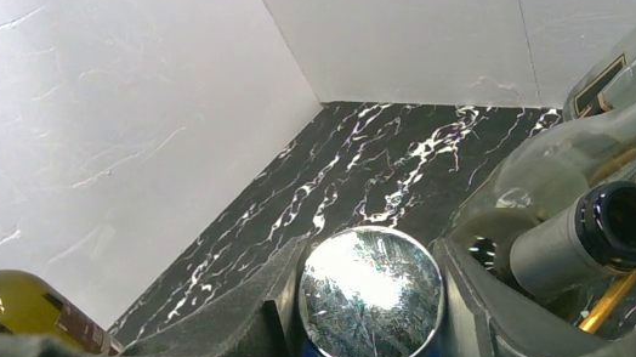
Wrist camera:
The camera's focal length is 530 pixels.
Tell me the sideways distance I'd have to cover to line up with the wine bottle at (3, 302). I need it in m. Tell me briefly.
That's 0.253 meters to the left.
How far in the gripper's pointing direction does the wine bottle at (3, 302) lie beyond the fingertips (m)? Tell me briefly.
0.089 meters more.
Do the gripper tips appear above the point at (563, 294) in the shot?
Yes.
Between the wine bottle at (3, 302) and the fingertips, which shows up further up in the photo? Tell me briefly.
The fingertips are further up in the photo.
